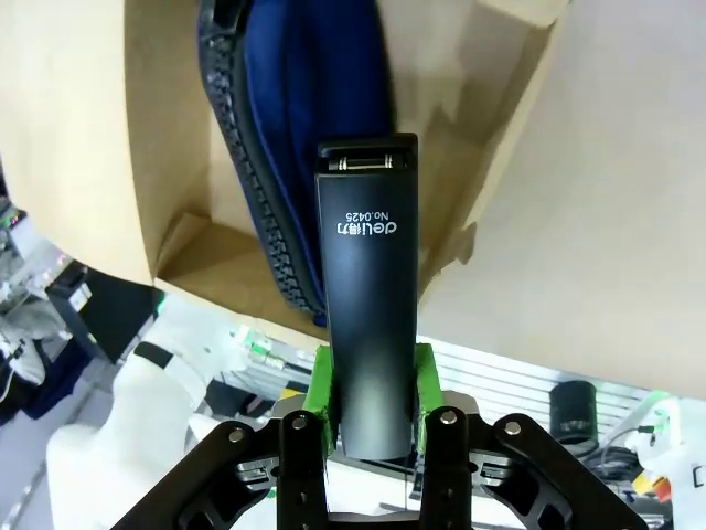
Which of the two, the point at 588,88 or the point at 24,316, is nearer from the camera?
the point at 588,88

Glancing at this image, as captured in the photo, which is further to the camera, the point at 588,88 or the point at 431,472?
the point at 588,88

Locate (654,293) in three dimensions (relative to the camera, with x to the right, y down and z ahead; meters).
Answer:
(0.231, 0.014, 0.249)

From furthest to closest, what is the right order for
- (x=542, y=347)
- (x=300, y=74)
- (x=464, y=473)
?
(x=542, y=347) → (x=300, y=74) → (x=464, y=473)

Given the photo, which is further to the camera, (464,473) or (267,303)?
(267,303)

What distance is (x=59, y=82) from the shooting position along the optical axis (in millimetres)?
177

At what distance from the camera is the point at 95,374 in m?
3.009

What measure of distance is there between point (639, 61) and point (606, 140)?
54mm

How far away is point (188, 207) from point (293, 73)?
164mm

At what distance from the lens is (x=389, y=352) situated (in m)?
0.123

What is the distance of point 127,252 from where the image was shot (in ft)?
0.838

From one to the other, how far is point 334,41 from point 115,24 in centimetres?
11.1

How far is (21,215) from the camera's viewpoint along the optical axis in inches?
57.77

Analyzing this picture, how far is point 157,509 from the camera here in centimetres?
7.5

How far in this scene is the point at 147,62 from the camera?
0.176 m

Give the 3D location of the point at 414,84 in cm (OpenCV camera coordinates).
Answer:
(3.5, -10.9, 21.3)

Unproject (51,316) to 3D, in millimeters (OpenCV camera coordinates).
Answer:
(-1663, 229, 1776)

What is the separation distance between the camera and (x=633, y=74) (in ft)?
0.543

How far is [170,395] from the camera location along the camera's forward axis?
17.10 inches

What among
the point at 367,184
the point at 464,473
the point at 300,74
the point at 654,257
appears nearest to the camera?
the point at 464,473

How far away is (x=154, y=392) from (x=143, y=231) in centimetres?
26.5

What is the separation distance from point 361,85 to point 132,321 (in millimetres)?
2053

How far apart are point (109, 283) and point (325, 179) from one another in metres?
1.971
